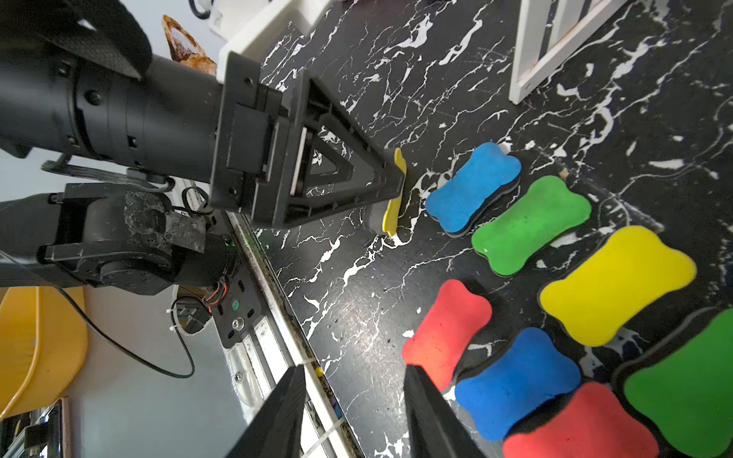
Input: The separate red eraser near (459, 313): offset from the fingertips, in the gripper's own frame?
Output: 2.9 inches to the right / 1.8 inches down / 3.1 inches forward
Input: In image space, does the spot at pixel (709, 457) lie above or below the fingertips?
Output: Below
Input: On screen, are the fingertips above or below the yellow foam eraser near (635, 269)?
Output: Below
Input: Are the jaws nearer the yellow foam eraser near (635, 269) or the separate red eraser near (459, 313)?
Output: The separate red eraser
